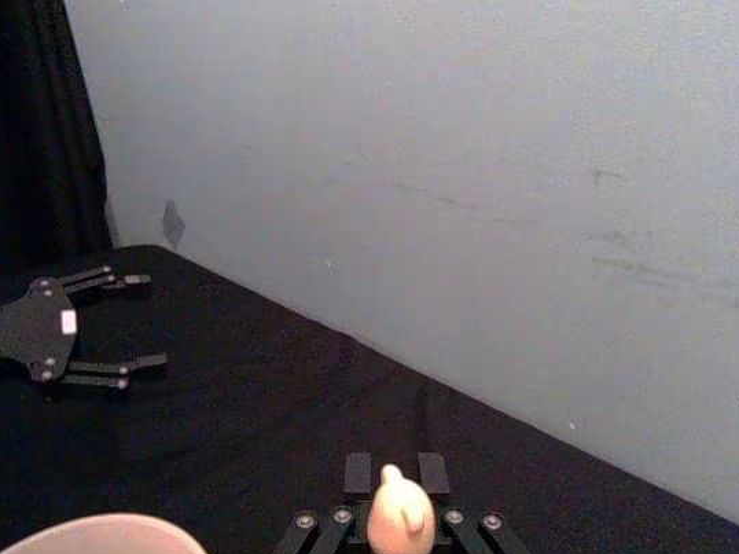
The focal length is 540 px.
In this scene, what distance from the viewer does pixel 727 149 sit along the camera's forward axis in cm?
31.4

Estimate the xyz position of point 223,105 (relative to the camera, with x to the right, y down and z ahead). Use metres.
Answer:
(-0.170, -0.199, 0.634)

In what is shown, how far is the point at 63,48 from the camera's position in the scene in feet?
2.722

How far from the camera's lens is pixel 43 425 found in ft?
1.483

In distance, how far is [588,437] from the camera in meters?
0.432

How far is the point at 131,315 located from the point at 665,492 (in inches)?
22.46

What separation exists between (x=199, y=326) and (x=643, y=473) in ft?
1.518

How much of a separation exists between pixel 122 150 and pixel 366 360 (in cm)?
56.1

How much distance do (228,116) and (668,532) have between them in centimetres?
58.3

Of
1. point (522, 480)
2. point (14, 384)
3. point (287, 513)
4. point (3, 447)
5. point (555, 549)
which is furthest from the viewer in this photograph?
point (14, 384)

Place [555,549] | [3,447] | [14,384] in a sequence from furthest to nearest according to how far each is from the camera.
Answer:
[14,384] > [3,447] > [555,549]

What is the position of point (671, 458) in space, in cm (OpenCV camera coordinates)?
(22.2, 13.3, 39.0)

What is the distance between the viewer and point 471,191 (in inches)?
17.37

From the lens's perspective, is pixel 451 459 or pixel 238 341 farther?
pixel 238 341

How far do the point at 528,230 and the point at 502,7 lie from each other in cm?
15.8

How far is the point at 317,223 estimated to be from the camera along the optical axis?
58.2 cm

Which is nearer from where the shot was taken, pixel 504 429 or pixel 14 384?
pixel 504 429

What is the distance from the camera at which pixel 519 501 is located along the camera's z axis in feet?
1.245

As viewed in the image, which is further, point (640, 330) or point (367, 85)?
point (367, 85)

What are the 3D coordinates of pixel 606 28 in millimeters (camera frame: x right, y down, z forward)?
(147, -155, 339)

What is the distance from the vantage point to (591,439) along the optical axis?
0.430 m

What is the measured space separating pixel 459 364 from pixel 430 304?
63 millimetres

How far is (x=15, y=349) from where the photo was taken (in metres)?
0.324
